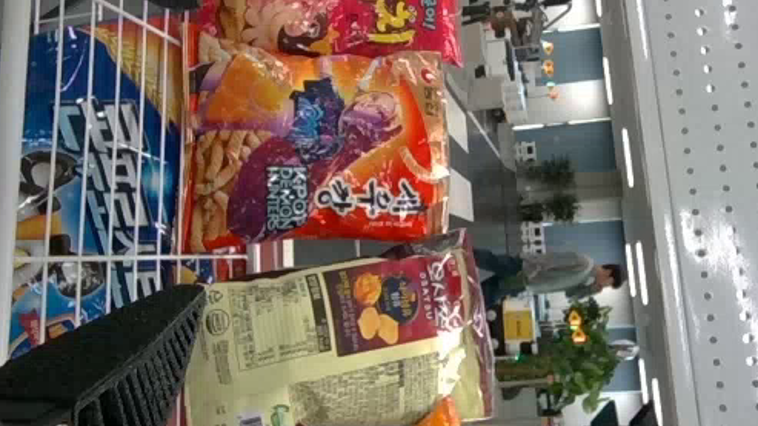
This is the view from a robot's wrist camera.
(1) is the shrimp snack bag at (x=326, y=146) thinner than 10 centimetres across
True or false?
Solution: false
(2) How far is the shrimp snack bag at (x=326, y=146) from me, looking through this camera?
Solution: About 18.0 inches.
